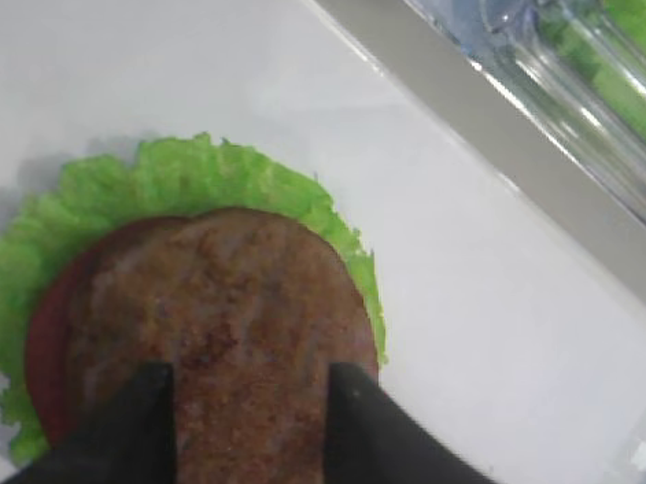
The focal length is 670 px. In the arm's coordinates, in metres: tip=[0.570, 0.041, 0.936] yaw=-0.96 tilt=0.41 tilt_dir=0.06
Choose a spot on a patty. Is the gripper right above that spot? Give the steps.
Patty: pixel (239, 296)
Going straight down, the gripper lands at: (225, 382)
Gap right in the image ≈ 0.004 m
Gap up in the image ≈ 0.019 m
Image right, in the arm's axes = (cos(yaw), sin(yaw)) = (cos(-0.96), sin(-0.96)) = (0.574, -0.819)
Image up, in the arm's axes = (-sin(yaw), cos(yaw)) = (0.819, 0.574)
Move = gap right × image right + gap up × image up = 0.004 × (0.574, -0.819) + 0.019 × (0.819, 0.574) = (0.018, 0.008) m
Goal = tip + move = (0.570, 0.041) + (0.018, 0.008) = (0.588, 0.049) m
Length of the move = √(0.018² + 0.008²) = 0.01970 m
Lined up (within 0.02 m)? 0.01970 < 0.02, so yes
